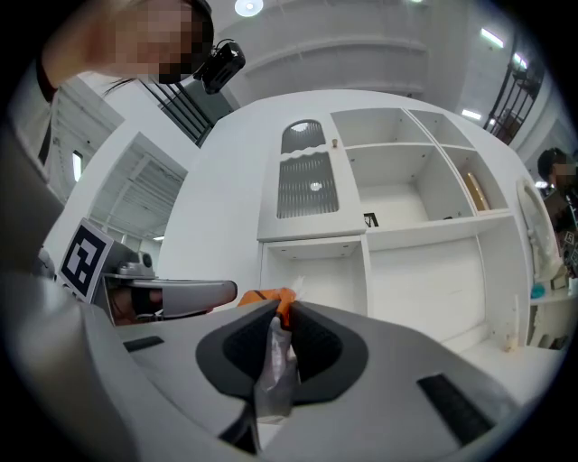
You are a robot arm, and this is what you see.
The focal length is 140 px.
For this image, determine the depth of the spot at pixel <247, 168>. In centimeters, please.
Approximately 95.4 cm.

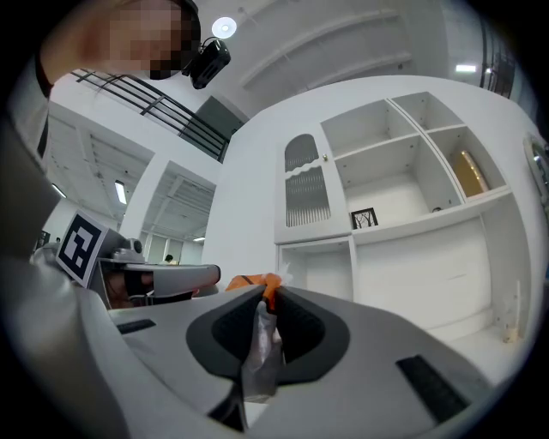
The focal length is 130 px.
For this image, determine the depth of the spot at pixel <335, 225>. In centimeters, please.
Approximately 40.6 cm.

